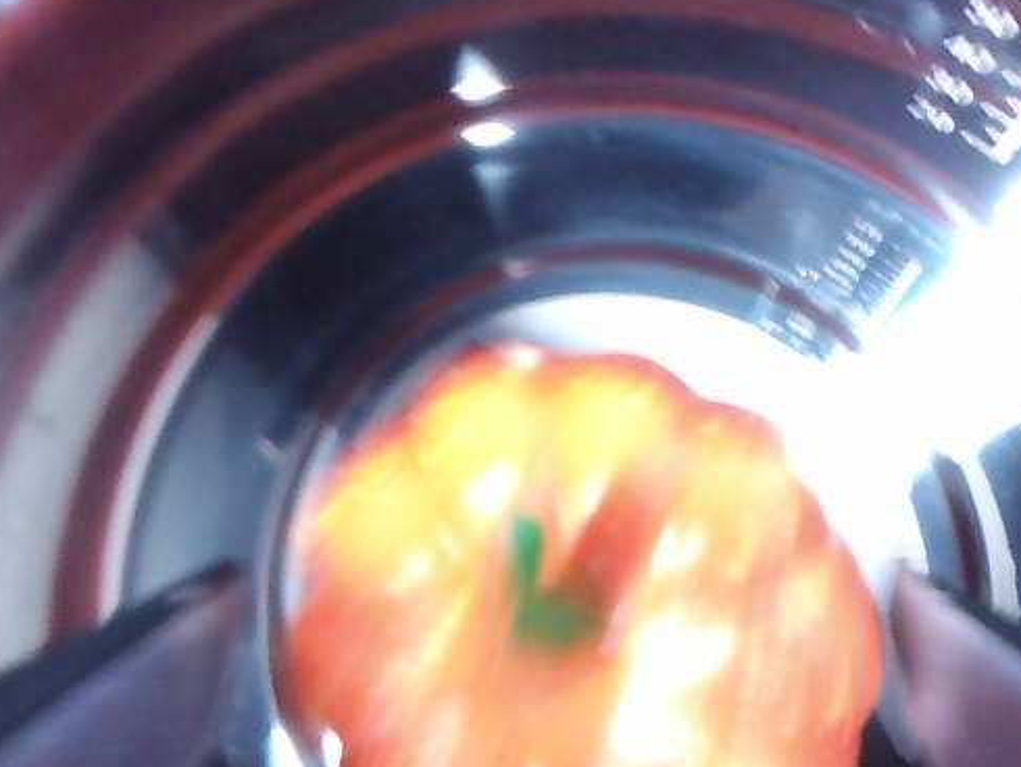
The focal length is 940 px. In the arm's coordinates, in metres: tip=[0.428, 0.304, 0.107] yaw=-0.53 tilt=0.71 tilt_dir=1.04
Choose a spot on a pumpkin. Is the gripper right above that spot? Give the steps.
Pumpkin: pixel (584, 624)
Spot straight below the gripper: (567, 582)
Offset right in the image ≈ 0.002 m
Offset up in the image ≈ -0.008 m
Image right, in the arm's axes = (cos(yaw), sin(yaw)) = (cos(-0.53), sin(-0.53)) = (0.863, -0.506)
Image up, in the arm's axes = (-sin(yaw), cos(yaw)) = (0.506, 0.863)
Move = offset right * image right + offset up * image up = 0.002 * (0.863, -0.506) + (-0.008) * (0.506, 0.863) = (-0.002, -0.008) m
Target = tip + move = (0.428, 0.304) + (-0.002, -0.008) = (0.426, 0.296) m
Distance to move = sqrt((-0.002)^2 + (-0.008)^2) = 0.008 m
Lined up (within 0.02 m)? 0.008 < 0.02, so yes
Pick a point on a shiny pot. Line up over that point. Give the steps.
Shiny pot: pixel (138, 217)
Spot straight below the gripper: (567, 582)
Offset right in the image ≈ -0.079 m
Offset up in the image ≈ 0.067 m
Image right, in the arm's axes = (cos(yaw), sin(yaw)) = (cos(-0.53), sin(-0.53)) = (0.863, -0.506)
Image up, in the arm's axes = (-sin(yaw), cos(yaw)) = (0.506, 0.863)
Move = offset right * image right + offset up * image up = -0.079 * (0.863, -0.506) + 0.067 * (0.506, 0.863) = (-0.034, 0.098) m
Target = tip + move = (0.428, 0.304) + (-0.034, 0.098) = (0.394, 0.402) m
Distance to move = sqrt((-0.034)^2 + 0.098^2) = 0.104 m
Lined up before moving (within 0.02 m)? 0.104 >= 0.02, so no
